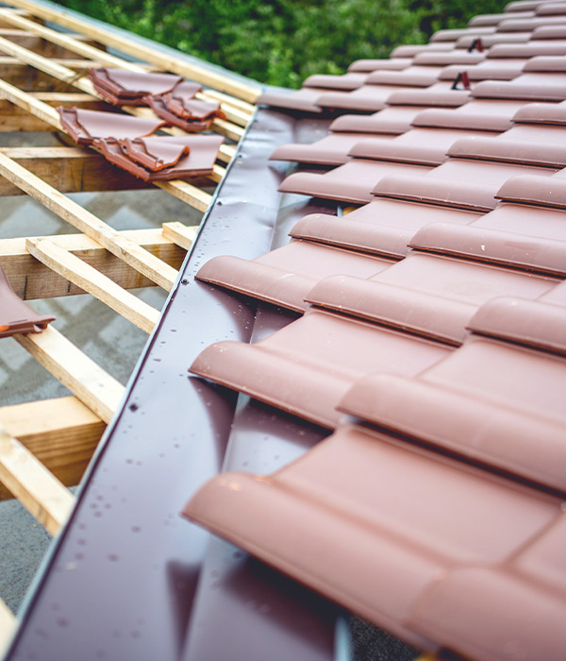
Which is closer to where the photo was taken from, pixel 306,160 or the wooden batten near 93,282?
the wooden batten near 93,282
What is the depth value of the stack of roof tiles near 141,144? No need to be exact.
roughly 3.7 m
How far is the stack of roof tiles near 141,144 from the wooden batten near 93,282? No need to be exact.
roughly 1.1 m
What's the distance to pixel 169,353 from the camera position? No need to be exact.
roughly 2.4 m
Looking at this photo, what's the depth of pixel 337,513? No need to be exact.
roughly 1.9 m
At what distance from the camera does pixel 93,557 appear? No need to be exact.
roughly 1.9 m
